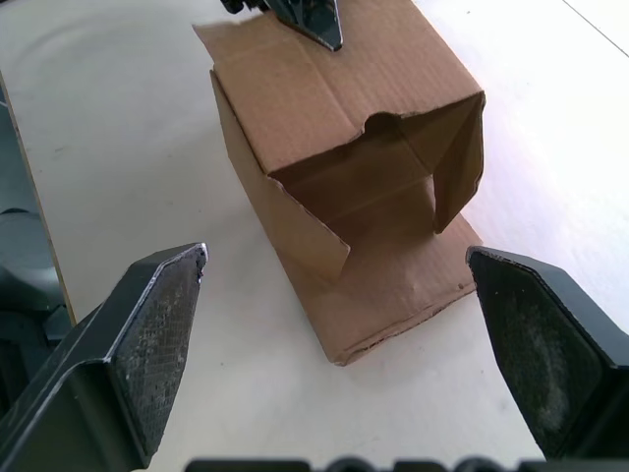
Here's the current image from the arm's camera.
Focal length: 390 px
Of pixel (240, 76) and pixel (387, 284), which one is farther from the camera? pixel (387, 284)
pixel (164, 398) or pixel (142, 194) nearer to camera pixel (164, 398)
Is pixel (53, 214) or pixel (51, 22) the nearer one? pixel (53, 214)
